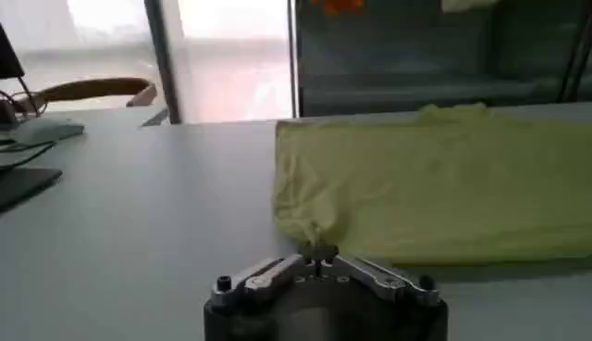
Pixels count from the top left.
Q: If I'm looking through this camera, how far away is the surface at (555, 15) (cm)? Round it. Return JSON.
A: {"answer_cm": 137}
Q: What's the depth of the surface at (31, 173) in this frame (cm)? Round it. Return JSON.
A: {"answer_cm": 40}
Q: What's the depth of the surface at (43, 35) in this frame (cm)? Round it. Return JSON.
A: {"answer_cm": 158}
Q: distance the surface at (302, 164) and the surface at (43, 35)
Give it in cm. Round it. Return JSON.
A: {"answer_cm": 191}
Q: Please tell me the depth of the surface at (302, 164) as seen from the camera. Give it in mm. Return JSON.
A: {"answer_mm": 402}
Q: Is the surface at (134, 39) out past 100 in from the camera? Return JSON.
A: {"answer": false}
